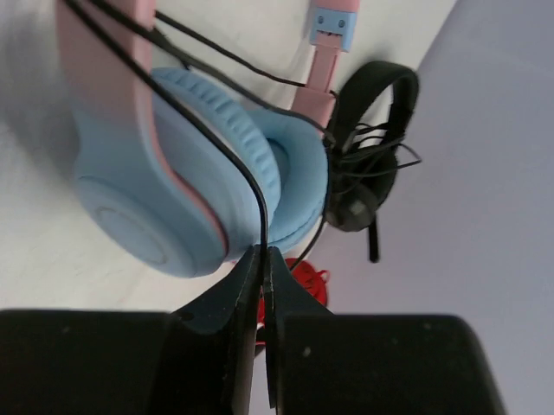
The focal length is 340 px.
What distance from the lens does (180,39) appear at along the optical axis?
15.4 cm

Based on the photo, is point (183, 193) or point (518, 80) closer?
point (183, 193)

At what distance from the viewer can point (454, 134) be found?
48.2 centimetres

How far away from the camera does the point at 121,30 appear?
7.3cm

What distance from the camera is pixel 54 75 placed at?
120 mm

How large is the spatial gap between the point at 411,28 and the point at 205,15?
1.080 feet

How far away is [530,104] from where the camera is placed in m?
0.44

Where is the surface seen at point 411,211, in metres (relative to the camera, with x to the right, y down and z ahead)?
(0.204, -0.002, 0.515)

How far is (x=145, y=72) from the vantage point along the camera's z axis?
0.08 meters

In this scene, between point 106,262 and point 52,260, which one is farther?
point 106,262

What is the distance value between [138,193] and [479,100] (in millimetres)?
508

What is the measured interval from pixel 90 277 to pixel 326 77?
193 millimetres

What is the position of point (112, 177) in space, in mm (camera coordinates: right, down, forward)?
(-51, -11, 104)

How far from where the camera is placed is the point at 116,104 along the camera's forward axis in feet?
0.28

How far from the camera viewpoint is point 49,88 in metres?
0.12

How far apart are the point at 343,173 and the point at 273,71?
14.5 cm

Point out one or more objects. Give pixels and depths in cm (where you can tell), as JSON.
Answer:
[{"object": "blue earcup", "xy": [173, 181], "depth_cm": 10.0}, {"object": "cable", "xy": [245, 170]}]
